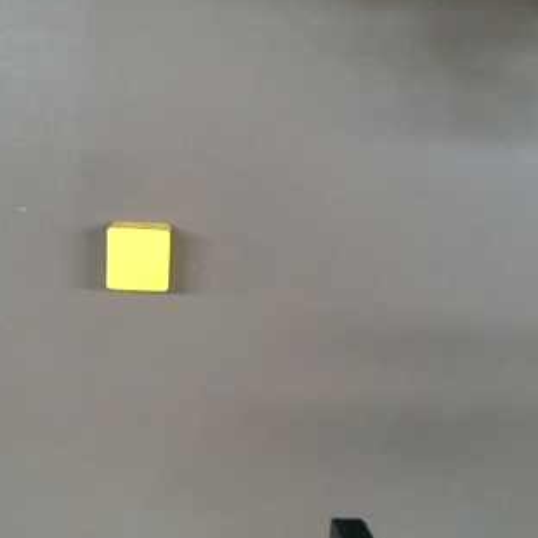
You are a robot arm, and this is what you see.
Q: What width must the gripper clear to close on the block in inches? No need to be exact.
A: Approx. 2 in
